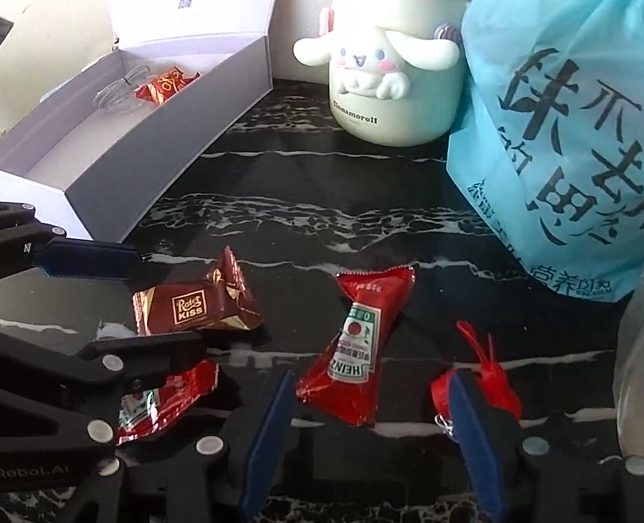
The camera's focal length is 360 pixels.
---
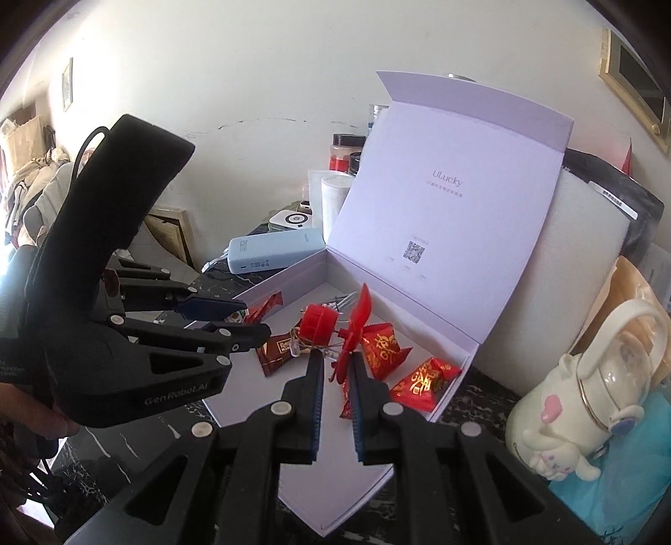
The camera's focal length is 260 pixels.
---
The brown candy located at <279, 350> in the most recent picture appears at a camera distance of twenty-seven centimetres.
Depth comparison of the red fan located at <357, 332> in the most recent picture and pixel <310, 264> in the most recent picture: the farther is pixel <310, 264> in the most recent picture.
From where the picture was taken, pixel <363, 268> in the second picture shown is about thirty centimetres away.
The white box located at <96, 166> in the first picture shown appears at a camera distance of seventeen centimetres.
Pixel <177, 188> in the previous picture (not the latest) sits twenty-four centimetres from the camera.
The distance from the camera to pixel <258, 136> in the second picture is fifty centimetres.
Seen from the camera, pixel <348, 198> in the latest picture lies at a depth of thirty-one centimetres.
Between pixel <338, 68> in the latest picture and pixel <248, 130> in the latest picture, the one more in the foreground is pixel <338, 68> in the latest picture.
